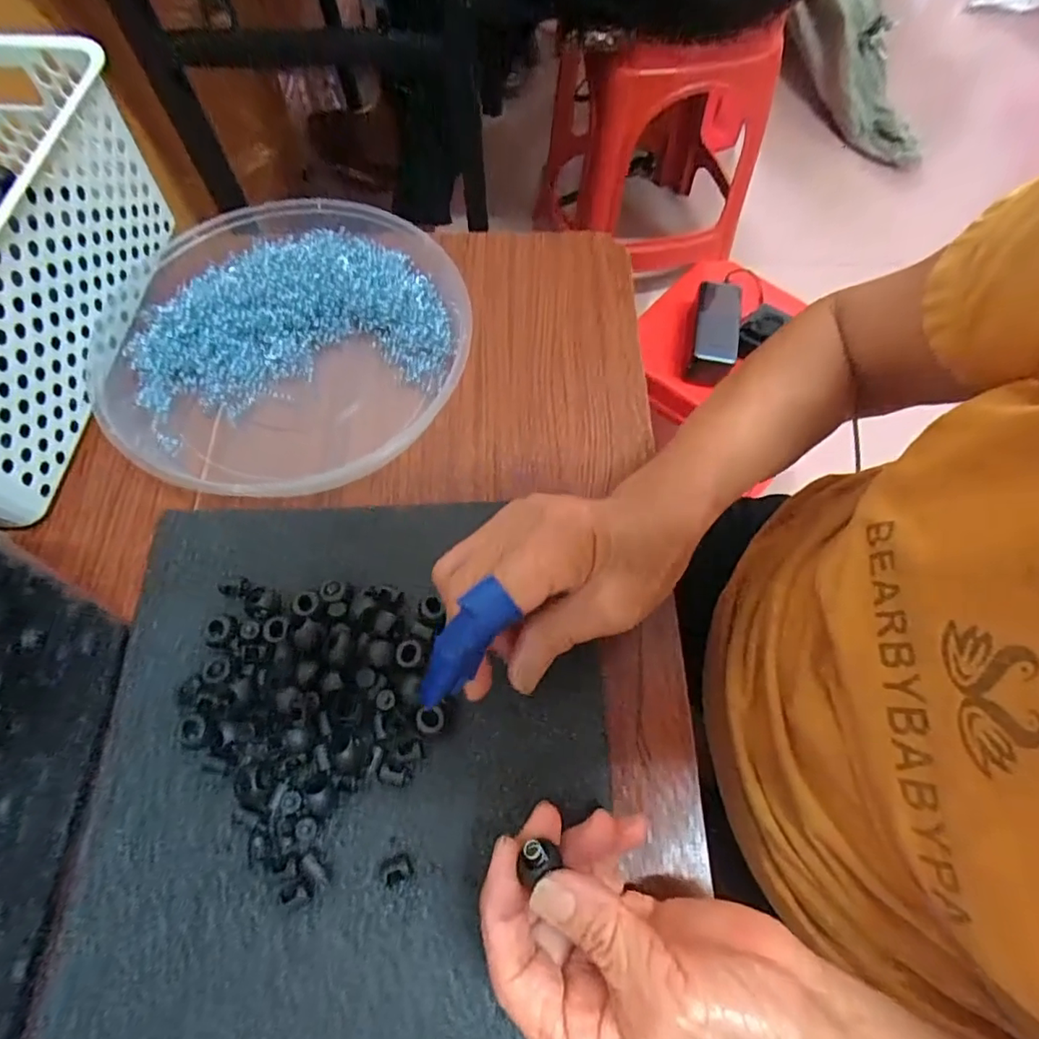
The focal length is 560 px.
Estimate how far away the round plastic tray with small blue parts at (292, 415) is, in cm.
36.5
